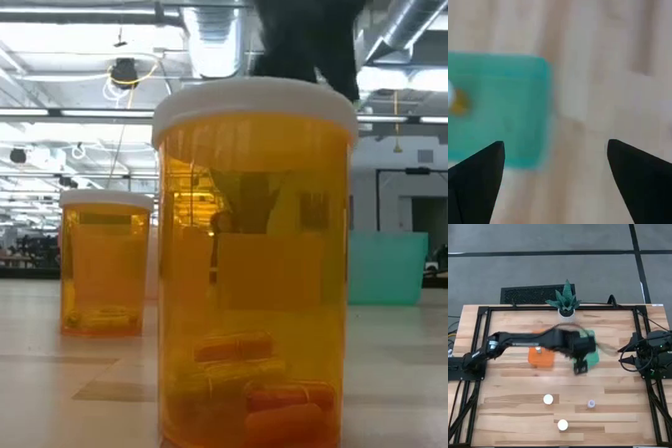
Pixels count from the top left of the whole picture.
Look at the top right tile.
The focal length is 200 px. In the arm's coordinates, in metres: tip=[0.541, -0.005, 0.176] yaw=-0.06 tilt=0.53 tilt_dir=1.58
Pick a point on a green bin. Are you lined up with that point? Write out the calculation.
Green bin: pixel (470, 109)
Going straight down, the gripper lands at: (549, 150)
Gap right in the picture ~ -0.114 m
Gap up in the picture ~ 0.060 m
Picture right, in the arm's axes = (cos(yaw), sin(yaw)) = (cos(-0.06), sin(-0.06)) = (0.998, -0.060)
Picture up, in the arm's axes = (-sin(yaw), cos(yaw)) = (0.060, 0.998)
Move = gap right * picture right + gap up * picture up = -0.114 * (0.998, -0.060) + 0.060 * (0.060, 0.998) = (-0.110, 0.067) m
Target = tip + move = (0.541, -0.005) + (-0.110, 0.067) = (0.431, 0.062) m
Length of the move = sqrt((-0.110)**2 + 0.067**2) = 0.129 m
Lined up (within 0.02 m)? 0.129 >= 0.02, so no
